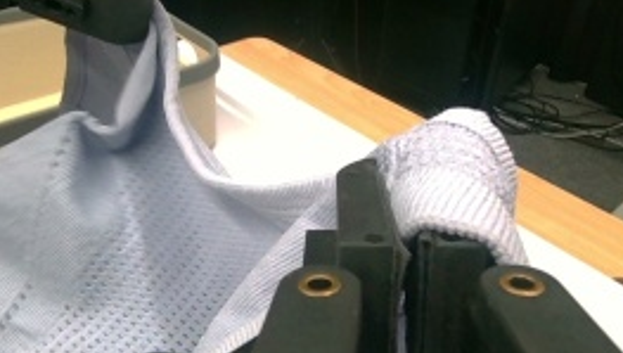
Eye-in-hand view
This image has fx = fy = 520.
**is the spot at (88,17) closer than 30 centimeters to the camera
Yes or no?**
Yes

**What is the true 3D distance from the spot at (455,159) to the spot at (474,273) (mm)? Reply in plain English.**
The distance of the spot at (455,159) from the spot at (474,273) is about 25 millimeters.

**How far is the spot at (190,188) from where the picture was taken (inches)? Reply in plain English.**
The spot at (190,188) appears at a camera distance of 6.7 inches.

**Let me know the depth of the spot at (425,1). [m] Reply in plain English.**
From the lens, the spot at (425,1) is about 1.455 meters away.

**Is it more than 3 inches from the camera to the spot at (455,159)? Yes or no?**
Yes

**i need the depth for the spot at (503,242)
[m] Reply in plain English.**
Relative to the camera, the spot at (503,242) sits at a depth of 0.081 meters.

